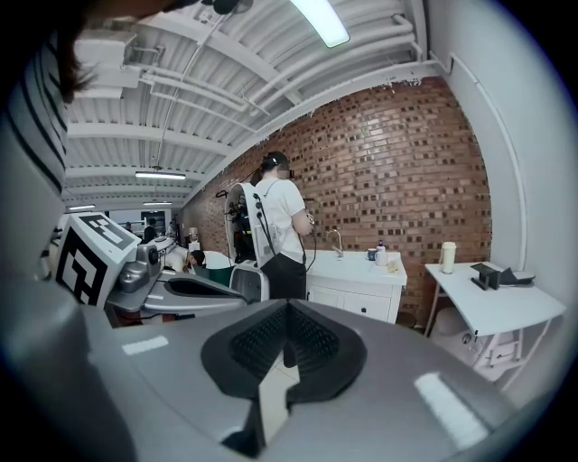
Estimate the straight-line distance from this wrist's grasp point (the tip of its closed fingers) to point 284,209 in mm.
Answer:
625

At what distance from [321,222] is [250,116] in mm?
1972

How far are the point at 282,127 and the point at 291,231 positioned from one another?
5.183ft

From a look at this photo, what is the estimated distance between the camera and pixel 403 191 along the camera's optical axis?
0.891 m

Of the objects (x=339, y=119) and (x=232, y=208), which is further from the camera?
(x=339, y=119)

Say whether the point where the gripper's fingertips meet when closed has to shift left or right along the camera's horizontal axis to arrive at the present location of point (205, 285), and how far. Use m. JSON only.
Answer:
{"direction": "left", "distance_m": 0.102}

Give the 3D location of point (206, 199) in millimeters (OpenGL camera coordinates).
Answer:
(-2112, 773, -3074)

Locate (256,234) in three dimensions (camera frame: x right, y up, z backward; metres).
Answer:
(-0.154, -0.017, -0.618)

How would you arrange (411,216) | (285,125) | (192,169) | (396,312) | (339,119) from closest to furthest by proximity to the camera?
(396,312) < (411,216) < (339,119) < (285,125) < (192,169)

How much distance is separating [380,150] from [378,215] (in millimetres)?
572

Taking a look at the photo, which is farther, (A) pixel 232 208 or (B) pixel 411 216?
(B) pixel 411 216

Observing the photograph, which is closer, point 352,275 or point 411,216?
point 352,275

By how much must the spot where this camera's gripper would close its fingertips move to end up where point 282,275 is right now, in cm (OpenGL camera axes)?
(-3.7, -18.8, -59.9)

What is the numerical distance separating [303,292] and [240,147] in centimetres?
246.9

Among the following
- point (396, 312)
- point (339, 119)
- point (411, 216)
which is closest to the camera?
point (396, 312)

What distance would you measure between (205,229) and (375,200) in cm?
362.0

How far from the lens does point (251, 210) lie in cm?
60.7

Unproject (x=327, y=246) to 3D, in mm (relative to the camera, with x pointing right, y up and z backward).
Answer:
(367, -162, -1328)

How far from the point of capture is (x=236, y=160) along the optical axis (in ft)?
7.248

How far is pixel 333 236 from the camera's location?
1281 millimetres

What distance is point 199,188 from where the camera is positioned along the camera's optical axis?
3.416 metres

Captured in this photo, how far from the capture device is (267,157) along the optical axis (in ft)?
2.786

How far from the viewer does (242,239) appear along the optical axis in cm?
79.3

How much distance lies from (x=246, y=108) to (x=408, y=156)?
1.818 meters

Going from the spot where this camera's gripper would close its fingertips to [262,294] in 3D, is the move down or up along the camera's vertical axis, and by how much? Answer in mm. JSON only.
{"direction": "down", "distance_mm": 273}

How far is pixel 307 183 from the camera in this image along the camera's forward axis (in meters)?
1.404

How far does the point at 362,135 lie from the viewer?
1.023m
